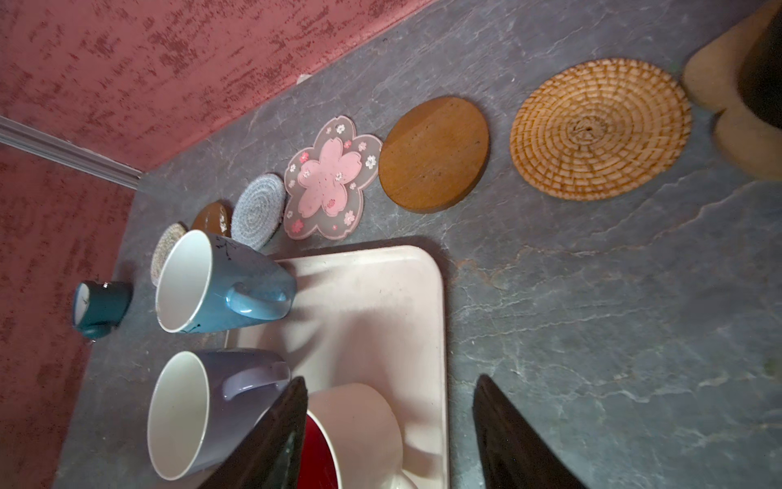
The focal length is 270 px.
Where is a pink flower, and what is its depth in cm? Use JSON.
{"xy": [328, 179], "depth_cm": 33.1}
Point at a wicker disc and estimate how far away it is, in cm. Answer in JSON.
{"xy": [599, 128], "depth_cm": 20.1}
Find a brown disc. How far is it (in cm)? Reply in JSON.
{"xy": [434, 154], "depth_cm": 25.7}
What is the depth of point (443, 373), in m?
0.209
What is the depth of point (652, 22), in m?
0.205
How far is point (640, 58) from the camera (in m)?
0.203
